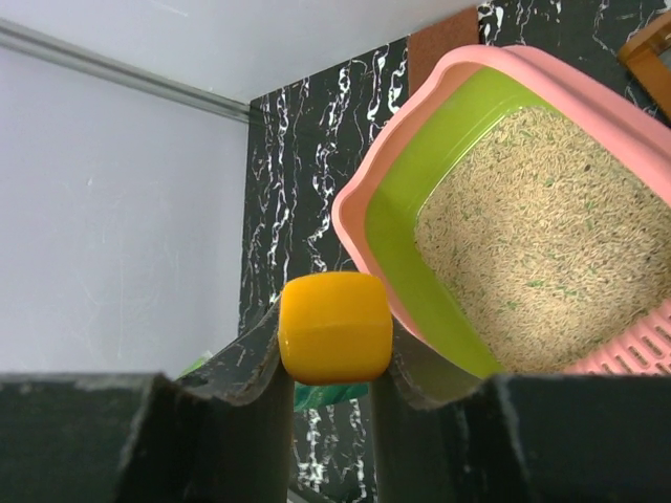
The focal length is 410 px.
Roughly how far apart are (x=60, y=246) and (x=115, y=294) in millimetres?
119

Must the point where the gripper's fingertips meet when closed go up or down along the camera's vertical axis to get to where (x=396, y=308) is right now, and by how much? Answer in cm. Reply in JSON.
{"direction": "down", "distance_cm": 3.3}

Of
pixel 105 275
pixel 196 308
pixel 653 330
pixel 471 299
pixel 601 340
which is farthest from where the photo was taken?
pixel 196 308

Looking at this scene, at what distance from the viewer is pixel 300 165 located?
0.728m

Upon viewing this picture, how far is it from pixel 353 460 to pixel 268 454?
0.605m

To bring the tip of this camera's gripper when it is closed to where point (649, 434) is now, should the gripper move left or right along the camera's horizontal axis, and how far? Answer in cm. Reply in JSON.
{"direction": "right", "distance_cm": 2.6}

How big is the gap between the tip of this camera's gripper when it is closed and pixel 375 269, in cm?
29.1

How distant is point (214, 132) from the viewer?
33.15 inches

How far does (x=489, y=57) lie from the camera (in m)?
0.335

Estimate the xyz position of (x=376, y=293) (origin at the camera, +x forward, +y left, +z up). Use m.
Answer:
(0.099, -0.009, -0.009)

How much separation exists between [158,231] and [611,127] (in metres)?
0.721

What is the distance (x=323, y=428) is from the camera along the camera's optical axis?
660mm

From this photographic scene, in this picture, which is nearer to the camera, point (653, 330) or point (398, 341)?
point (398, 341)

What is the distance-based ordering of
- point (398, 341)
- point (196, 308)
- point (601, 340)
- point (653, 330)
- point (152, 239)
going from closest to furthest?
point (398, 341) < point (653, 330) < point (601, 340) < point (152, 239) < point (196, 308)

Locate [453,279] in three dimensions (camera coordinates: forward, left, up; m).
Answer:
(0.507, -0.141, -0.029)

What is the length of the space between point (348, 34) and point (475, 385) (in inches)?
24.19

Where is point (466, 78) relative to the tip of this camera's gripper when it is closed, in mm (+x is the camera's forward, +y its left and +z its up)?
(241, -123, 189)

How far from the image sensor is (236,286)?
852mm

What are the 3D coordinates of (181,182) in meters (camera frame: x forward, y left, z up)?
(0.796, 0.307, 0.142)

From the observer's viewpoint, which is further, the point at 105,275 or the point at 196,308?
the point at 196,308

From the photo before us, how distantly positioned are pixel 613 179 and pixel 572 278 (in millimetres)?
103

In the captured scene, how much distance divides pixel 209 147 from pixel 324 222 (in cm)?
33.2

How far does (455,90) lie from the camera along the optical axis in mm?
414

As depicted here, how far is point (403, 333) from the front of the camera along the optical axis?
107mm

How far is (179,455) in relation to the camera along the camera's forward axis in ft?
0.136

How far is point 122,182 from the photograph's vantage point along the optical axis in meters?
0.720

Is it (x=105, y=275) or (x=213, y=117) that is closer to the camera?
(x=105, y=275)
